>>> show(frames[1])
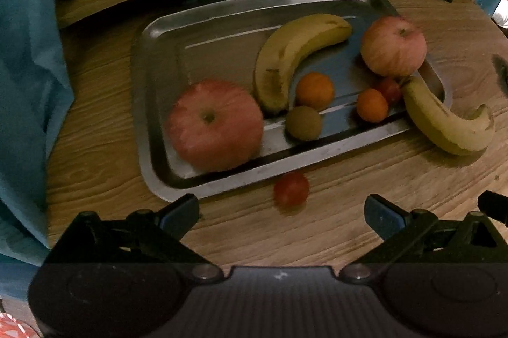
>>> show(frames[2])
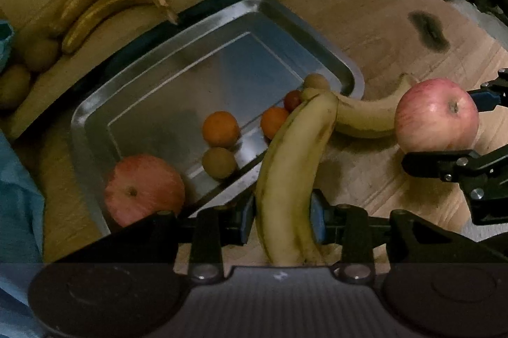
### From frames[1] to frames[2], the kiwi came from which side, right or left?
right

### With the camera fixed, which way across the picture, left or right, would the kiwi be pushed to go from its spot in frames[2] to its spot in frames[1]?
right

